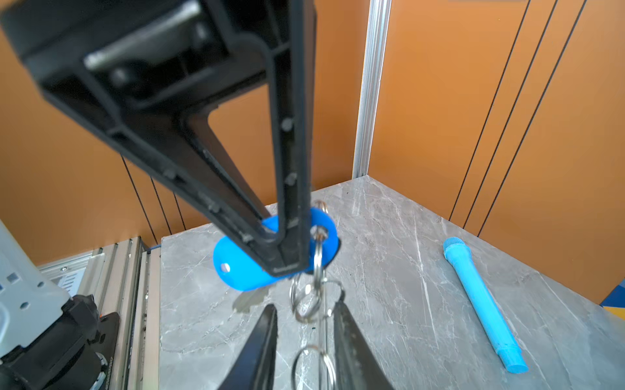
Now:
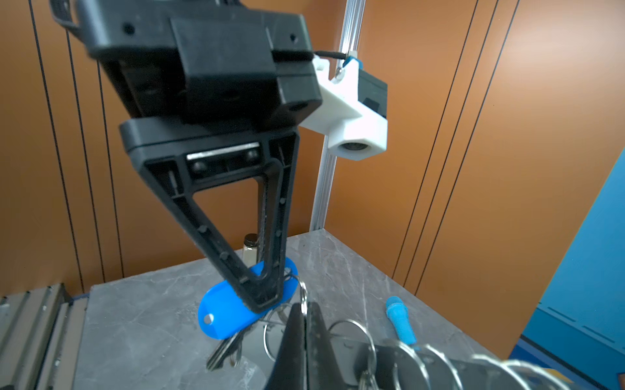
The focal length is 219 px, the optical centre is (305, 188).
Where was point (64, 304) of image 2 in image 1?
[144, 253]
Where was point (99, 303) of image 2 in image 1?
[169, 251]
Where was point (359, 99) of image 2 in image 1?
moved
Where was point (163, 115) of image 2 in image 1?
moved
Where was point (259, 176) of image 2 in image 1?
moved
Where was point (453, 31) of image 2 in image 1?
out of view
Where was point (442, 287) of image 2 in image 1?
[514, 225]
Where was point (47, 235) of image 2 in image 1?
[117, 196]
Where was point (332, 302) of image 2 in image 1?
[382, 245]
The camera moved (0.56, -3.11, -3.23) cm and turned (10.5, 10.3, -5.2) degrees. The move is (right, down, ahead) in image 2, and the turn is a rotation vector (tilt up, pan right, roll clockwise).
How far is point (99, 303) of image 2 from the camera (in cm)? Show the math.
Match in image 1: (169, 251)
Lens distortion: small, but non-square pixels can throw off triangulation
Depth: about 45.0 cm
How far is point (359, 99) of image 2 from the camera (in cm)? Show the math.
Match in image 1: it moved, so can't triangulate
Depth: about 13.5 cm
